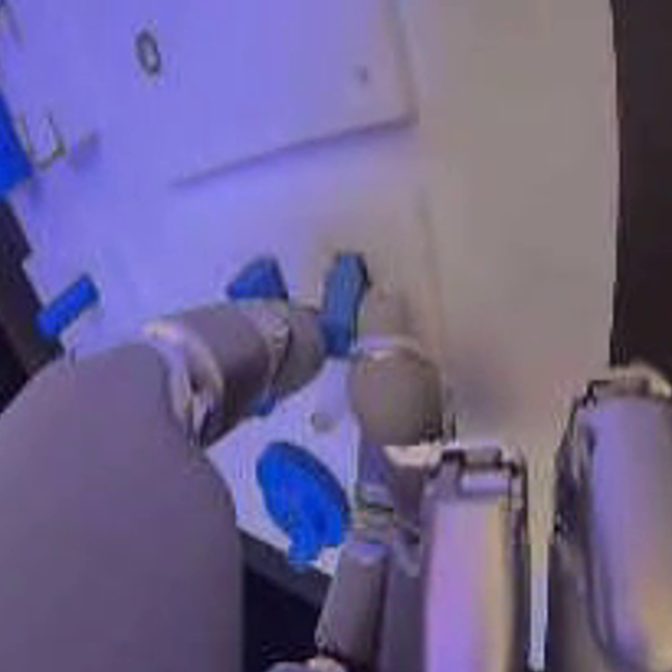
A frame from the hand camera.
**whats closer to the camera the spot at x=539, y=77 or the spot at x=535, y=276**
the spot at x=539, y=77

**How far into the scene is the spot at x=191, y=24, counting from the camera?**
approximately 12.7 centimetres

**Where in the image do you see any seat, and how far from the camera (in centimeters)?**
I'd need a view that shows the seat, and this one doesn't.

